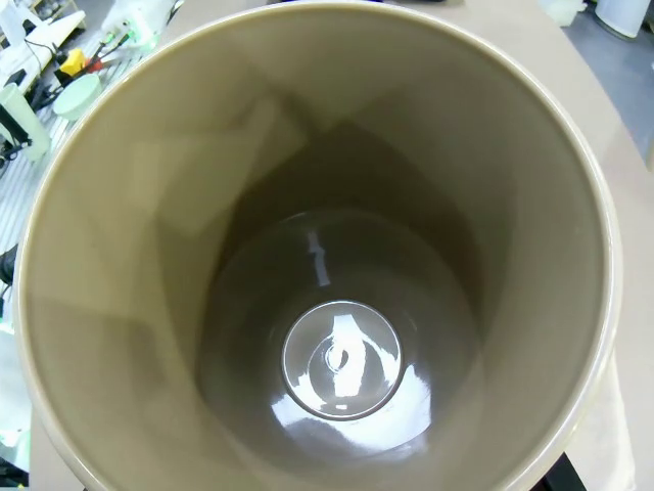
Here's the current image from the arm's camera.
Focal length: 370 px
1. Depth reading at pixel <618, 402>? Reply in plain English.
Seen from the camera, pixel <618, 402> lies at a depth of 182 mm.
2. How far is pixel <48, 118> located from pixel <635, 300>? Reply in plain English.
Taking depth into account, pixel <48, 118> and pixel <635, 300> are 1013 mm apart.
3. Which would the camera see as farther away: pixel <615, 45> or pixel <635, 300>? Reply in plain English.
Of pixel <615, 45> and pixel <635, 300>, the one with the larger depth is pixel <615, 45>.
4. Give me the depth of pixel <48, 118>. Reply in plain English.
The photo places pixel <48, 118> at a depth of 612 mm.
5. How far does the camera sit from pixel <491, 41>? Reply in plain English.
Looking through the camera, pixel <491, 41> is about 366 mm away.
